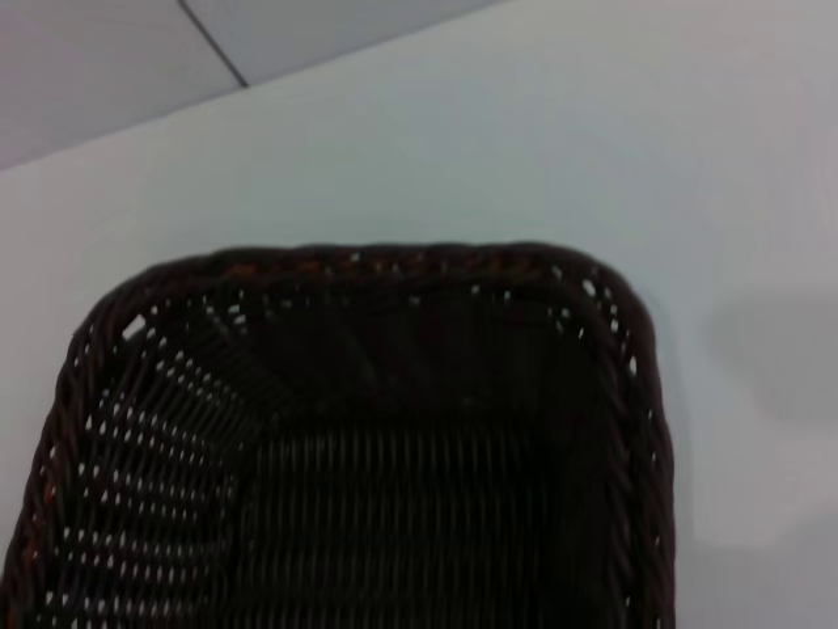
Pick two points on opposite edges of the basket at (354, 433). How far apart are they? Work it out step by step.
Real span ~ 21.0 cm
Opposite edges: (41, 436), (669, 436)
Span in the image = 669 - 41 = 628 px
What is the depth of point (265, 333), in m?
0.314
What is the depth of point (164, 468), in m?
0.320
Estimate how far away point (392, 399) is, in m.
0.354
